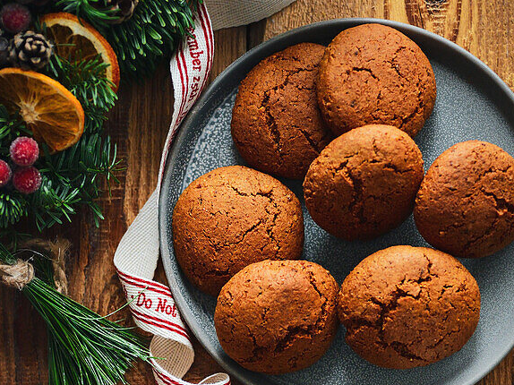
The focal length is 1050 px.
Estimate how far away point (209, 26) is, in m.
0.533
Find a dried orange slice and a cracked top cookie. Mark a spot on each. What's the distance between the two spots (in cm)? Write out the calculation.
Dried orange slice: pixel (40, 105), depth ≈ 48.9 cm
Cracked top cookie: pixel (407, 307), depth ≈ 49.0 cm
Difference in the image plane ≈ 19.6 cm
Depth difference = 49.0 - 48.9 = 0.1 cm
Total distance = √(difference in the image plane² + depth difference²) = √(19.6² + 0.1²) = 19.6 cm
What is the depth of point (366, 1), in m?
0.545
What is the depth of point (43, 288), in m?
0.531
